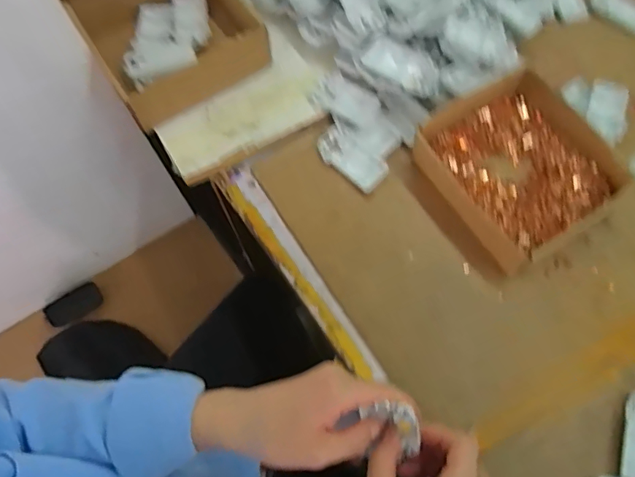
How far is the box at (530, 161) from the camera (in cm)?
60.3
